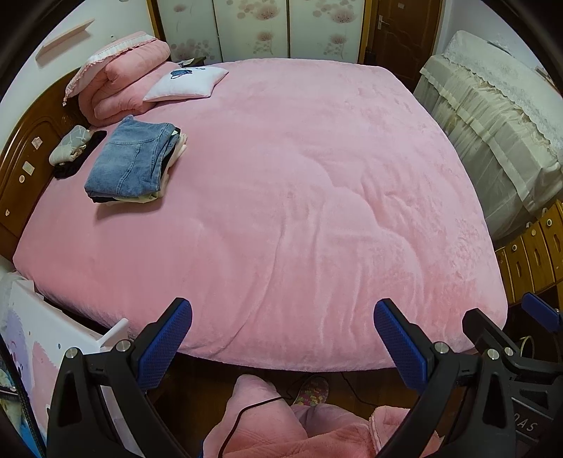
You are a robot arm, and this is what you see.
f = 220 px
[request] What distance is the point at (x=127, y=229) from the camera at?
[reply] 50.5 centimeters
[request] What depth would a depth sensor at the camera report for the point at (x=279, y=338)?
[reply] 38.4 centimeters
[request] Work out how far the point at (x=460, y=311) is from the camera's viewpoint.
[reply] 36.0 centimeters
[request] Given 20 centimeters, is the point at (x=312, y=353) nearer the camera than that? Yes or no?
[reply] no
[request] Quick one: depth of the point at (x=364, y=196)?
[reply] 52.5 centimeters
